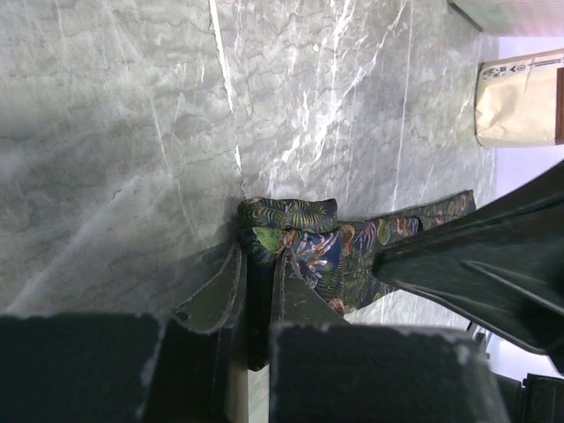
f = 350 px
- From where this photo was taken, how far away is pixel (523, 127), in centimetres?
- Approx. 43.4cm.
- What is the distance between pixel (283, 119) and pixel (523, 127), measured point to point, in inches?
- Approx. 16.1in.
